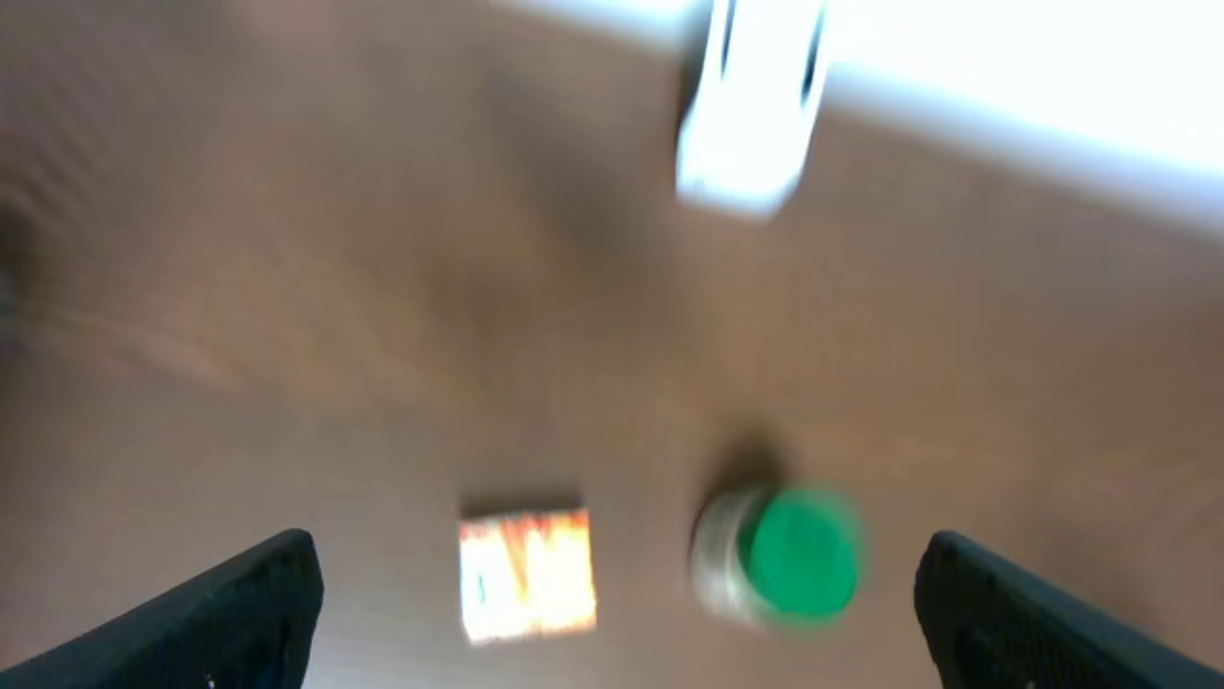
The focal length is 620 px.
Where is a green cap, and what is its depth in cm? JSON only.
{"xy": [800, 554], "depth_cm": 32.4}
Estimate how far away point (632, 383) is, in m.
0.41
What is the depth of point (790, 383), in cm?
44.1
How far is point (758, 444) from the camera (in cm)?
42.2
